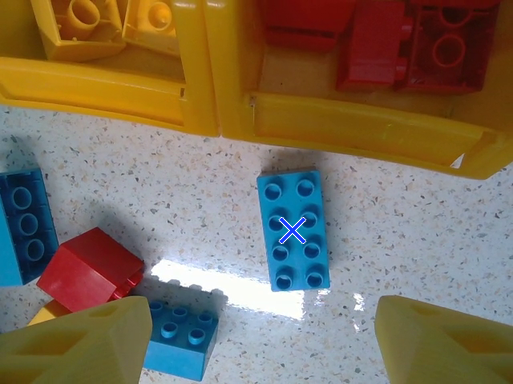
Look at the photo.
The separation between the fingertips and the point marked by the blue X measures 73 mm.
